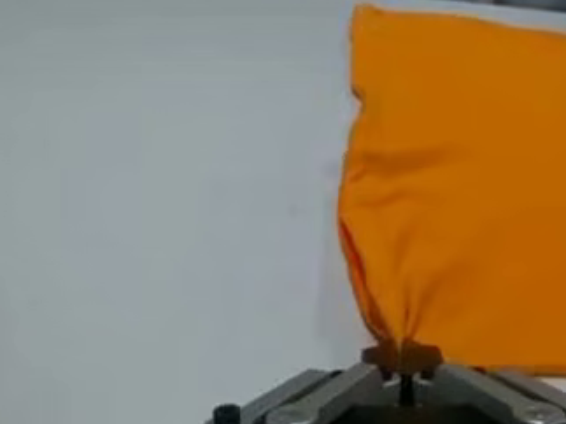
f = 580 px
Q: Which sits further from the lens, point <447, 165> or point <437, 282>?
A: Point <447, 165>.
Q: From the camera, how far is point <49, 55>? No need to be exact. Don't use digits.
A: Forty-five centimetres.
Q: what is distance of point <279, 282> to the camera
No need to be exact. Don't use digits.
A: Twenty-six centimetres.
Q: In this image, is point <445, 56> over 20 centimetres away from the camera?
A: Yes.
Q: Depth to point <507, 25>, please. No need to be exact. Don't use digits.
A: Fifty-five centimetres.
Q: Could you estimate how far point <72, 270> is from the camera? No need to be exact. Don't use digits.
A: Twenty-seven centimetres.
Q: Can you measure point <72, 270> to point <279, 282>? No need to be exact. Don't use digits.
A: Nine centimetres.
